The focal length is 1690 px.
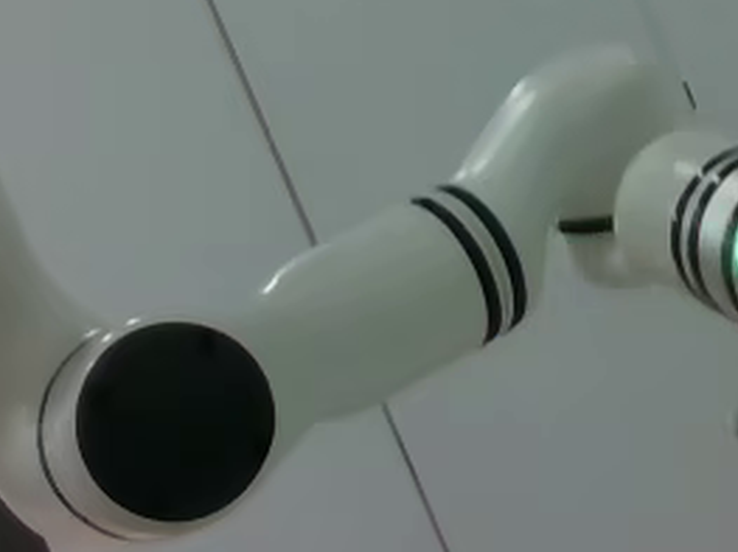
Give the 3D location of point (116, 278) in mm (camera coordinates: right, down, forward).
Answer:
(-221, 2, 1508)

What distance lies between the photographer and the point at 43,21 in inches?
59.06

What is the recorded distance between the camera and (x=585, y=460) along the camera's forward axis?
56.95 inches

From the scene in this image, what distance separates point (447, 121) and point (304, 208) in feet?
0.48

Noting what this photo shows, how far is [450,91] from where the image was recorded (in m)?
1.42

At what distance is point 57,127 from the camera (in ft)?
4.94

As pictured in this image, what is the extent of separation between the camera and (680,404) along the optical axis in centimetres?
142.0

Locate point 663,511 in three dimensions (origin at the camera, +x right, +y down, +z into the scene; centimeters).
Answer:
(24.9, 20.0, 143.5)

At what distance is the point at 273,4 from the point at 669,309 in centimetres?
42.5

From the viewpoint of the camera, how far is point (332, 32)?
4.725 feet

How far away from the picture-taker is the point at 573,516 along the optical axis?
145.5 cm

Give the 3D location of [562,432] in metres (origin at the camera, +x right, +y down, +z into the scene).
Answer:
(0.165, 0.134, 1.448)

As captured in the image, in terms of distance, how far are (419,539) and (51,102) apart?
1.641 feet

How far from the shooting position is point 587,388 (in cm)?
143.8

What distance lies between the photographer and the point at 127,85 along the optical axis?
4.882 ft
